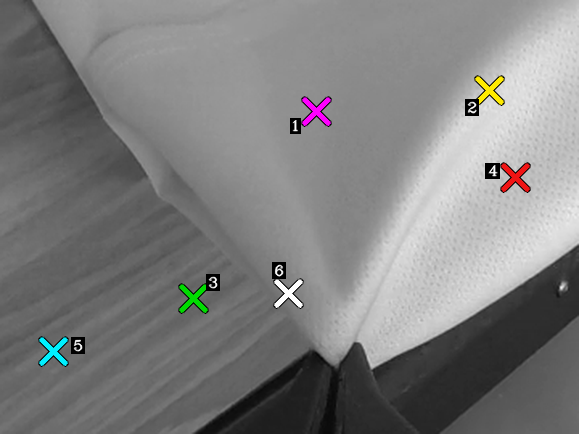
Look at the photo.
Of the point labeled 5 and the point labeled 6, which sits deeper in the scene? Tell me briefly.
the point labeled 5
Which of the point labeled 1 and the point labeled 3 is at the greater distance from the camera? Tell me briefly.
Probably the point labeled 3.
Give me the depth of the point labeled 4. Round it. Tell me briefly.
Estimated at 14 cm.
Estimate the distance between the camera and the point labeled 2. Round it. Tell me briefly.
Approximately 14 cm.
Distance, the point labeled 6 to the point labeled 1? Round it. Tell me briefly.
Straight line: 5 cm.
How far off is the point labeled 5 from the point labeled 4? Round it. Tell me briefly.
About 19 cm.
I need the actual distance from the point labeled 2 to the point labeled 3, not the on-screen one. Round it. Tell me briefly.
About 17 cm, straight-line.
